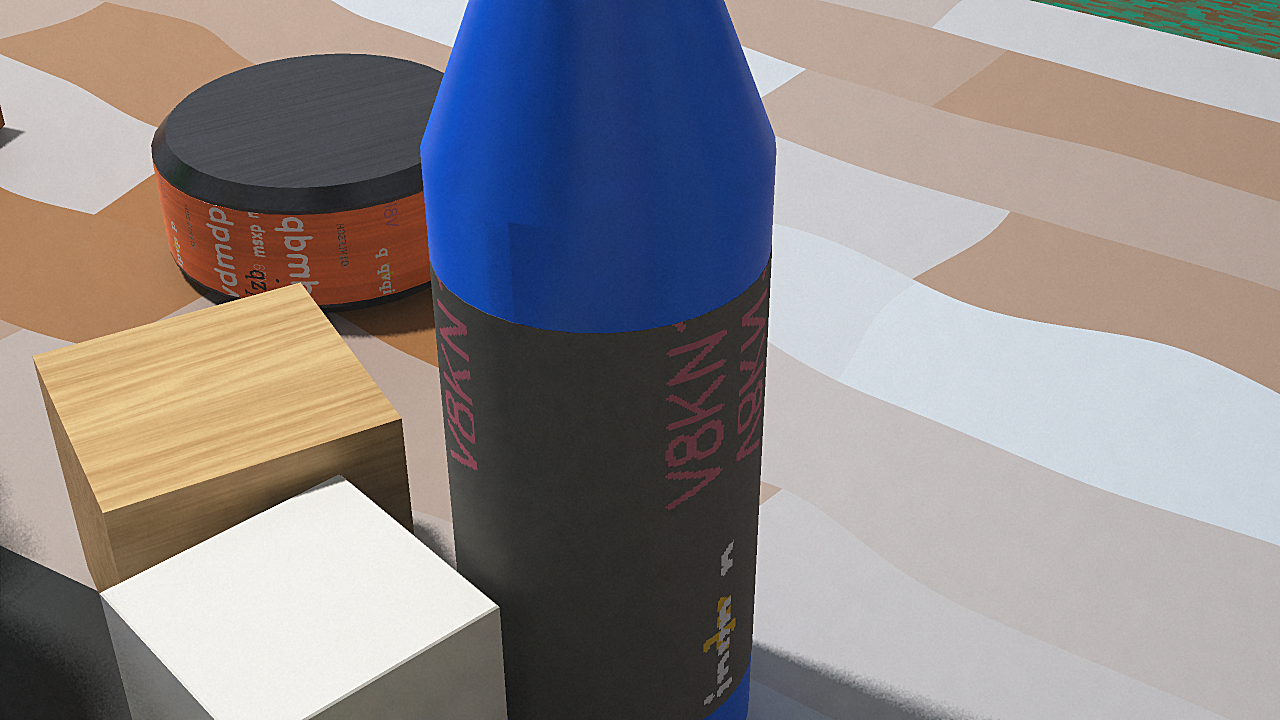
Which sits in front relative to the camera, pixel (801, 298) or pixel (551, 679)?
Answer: Pixel (551, 679).
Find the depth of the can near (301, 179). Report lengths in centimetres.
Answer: 38.0 centimetres.
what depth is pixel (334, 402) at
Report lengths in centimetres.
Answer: 27.8 centimetres.
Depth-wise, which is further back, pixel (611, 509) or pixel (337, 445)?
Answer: Pixel (337, 445).
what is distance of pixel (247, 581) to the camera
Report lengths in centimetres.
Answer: 25.1 centimetres.
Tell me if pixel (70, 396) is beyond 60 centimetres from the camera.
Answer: No.
